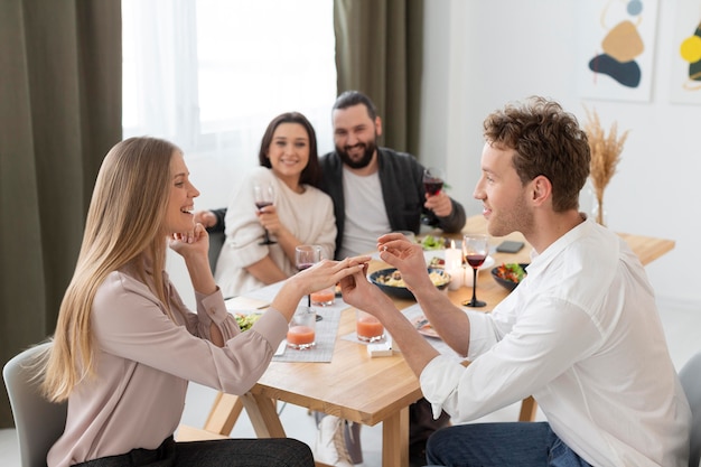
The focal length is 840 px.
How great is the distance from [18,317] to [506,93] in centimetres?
346

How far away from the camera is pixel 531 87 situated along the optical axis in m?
5.42

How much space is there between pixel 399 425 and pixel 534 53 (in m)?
3.81

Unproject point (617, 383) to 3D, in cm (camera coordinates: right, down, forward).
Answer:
(56, 32, 177)

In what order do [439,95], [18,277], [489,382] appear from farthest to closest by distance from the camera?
1. [439,95]
2. [18,277]
3. [489,382]

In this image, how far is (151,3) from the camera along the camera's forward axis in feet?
12.6

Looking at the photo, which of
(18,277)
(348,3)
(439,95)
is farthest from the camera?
(439,95)

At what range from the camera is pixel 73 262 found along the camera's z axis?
3.49 meters

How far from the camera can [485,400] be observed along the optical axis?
1768mm

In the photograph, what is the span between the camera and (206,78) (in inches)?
166

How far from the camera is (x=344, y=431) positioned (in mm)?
3080

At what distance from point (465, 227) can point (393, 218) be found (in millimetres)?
320

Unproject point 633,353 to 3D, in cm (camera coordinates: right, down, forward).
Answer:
(59, 25, 175)

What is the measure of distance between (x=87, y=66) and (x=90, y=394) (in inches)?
78.6

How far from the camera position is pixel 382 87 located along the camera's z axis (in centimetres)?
510

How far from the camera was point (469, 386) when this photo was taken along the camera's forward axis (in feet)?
5.87

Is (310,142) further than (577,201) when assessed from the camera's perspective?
Yes

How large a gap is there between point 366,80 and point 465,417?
347 centimetres

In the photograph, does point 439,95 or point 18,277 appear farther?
point 439,95

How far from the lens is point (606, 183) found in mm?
3746

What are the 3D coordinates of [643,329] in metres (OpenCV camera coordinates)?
(0.62, 0.20, 1.77)

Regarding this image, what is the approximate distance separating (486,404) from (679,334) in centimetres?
318
